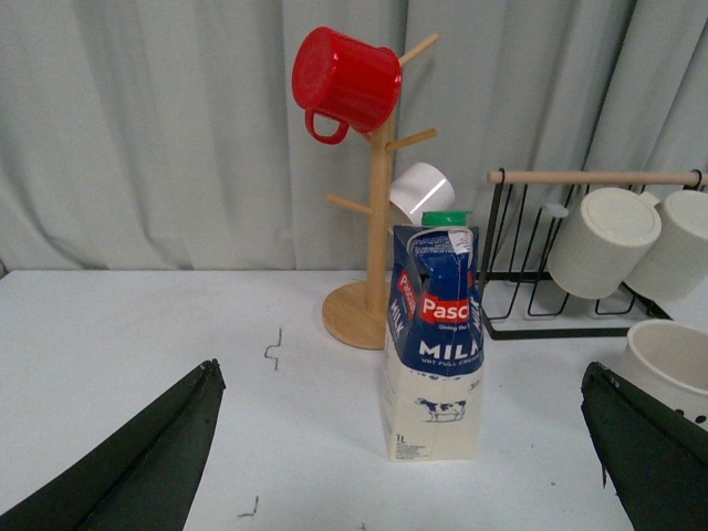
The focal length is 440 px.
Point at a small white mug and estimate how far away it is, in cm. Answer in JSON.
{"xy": [422, 190], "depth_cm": 47.0}
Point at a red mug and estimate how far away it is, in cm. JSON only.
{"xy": [345, 77], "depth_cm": 34.2}
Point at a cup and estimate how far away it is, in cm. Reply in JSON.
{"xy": [613, 227], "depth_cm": 41.8}
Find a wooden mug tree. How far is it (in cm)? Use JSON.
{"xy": [355, 309], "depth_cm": 53.0}
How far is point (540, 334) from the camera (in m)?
0.508
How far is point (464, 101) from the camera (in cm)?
48.1
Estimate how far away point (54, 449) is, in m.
0.374
